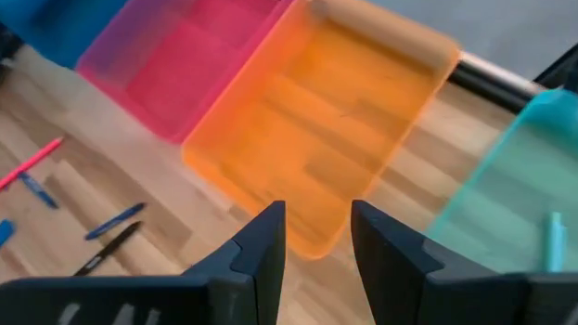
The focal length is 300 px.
Q: Pixel [270, 24] or pixel [489, 229], which one's closer? Tell me briefly.
A: Should be pixel [489, 229].
Q: camera to pixel [144, 152] distance pls
(Unit: cm) No need to be exact. Tell me briefly.
A: Around 41 cm.
Q: If I'm looking through this camera, how far away is pixel [27, 256]? (Unit: cm) No need to be exact. Tell me briefly.
A: The depth is 40 cm.
Q: Could you tell me how far apart pixel [144, 152] and pixel [188, 69] really are? (Unit: cm) No need to be exact. Tell me briefly.
A: It's about 13 cm.
Q: Distance of pixel [27, 256] relative to pixel [240, 104]? (Unit: cm) No need to be exact. Tell me briefly.
A: Straight line: 35 cm.
Q: What's the range from the camera to pixel [188, 69]? (Unit: cm) No need to be exact. Tell me briefly.
A: Roughly 43 cm from the viewpoint.
Q: In this picture, how far from the camera is pixel [174, 239]? (Unit: cm) No need to be exact. Tell me briefly.
A: 37 cm from the camera.
Q: Find the distance between pixel [240, 104] and the camera. (Unit: cm) No need to be exact. Tell me briefly.
A: About 37 cm.
